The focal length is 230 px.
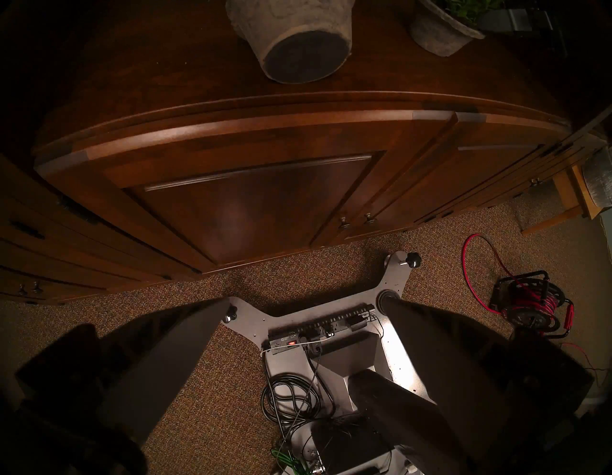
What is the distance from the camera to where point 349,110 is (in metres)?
0.198

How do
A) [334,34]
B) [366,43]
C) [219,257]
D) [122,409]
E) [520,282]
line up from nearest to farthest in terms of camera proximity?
[122,409]
[334,34]
[366,43]
[219,257]
[520,282]

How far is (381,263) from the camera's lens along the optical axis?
38.56 inches

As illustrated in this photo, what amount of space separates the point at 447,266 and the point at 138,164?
1.194 meters

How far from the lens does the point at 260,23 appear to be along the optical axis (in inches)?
4.99

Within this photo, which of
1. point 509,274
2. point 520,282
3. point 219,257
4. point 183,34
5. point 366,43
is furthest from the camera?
point 509,274

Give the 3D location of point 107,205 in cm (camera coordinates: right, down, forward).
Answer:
(-21.3, -3.6, 22.0)

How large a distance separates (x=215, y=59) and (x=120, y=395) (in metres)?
0.237

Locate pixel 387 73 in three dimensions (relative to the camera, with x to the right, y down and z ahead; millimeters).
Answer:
(82, -164, 210)

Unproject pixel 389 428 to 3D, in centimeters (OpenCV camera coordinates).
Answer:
(19.3, 43.3, 46.6)

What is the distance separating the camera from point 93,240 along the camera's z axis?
28.4cm

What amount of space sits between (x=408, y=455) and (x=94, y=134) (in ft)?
2.518

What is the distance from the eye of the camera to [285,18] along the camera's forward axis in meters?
0.118

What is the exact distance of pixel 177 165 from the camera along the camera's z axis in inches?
7.79

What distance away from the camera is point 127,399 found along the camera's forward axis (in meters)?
0.054

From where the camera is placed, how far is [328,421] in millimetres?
652

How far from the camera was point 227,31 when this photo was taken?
0.191 m

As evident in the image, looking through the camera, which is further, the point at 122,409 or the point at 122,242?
the point at 122,242

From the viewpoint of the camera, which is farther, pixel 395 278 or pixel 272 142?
pixel 395 278

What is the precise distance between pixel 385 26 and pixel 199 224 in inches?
14.50

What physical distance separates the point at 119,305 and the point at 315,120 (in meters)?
0.974

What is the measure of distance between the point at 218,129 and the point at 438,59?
0.270 meters

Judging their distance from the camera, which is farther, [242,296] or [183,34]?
[242,296]
